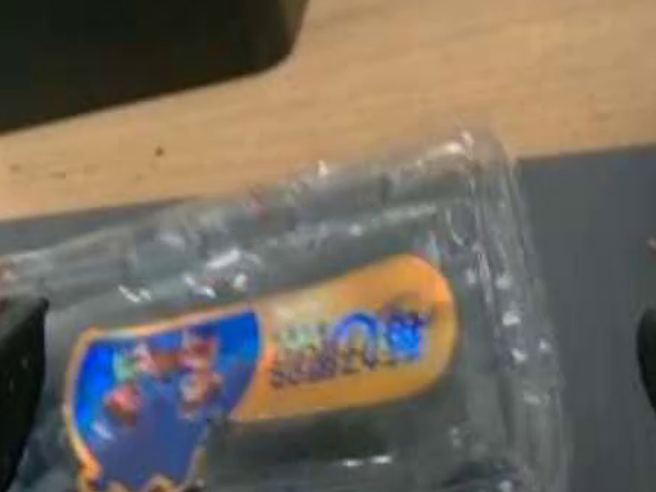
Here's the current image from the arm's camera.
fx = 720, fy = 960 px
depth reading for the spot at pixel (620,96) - 31.6cm
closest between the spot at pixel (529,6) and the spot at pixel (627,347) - the spot at pixel (627,347)
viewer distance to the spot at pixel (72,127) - 44.8cm
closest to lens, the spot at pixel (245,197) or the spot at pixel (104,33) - the spot at pixel (245,197)
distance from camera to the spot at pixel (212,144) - 38.7cm
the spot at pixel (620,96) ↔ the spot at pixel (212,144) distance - 20.1cm
